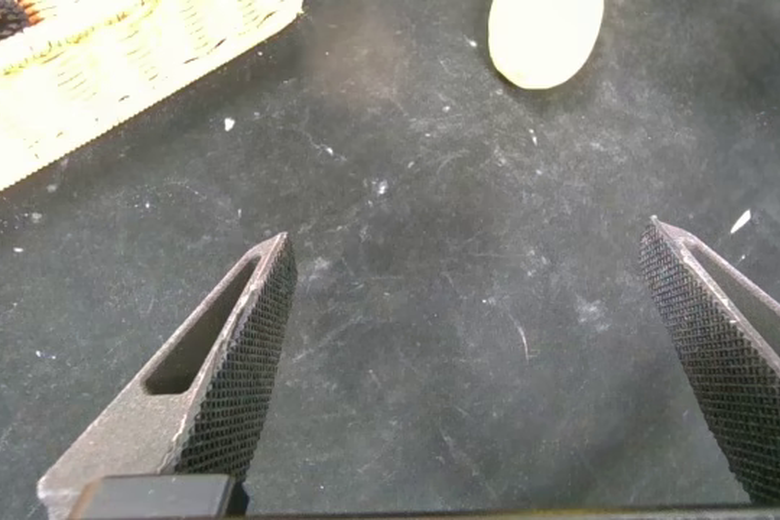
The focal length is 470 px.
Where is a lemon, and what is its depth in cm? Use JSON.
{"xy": [545, 36], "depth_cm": 27.3}
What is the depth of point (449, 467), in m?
0.23
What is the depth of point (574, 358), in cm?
25.8
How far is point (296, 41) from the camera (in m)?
0.28
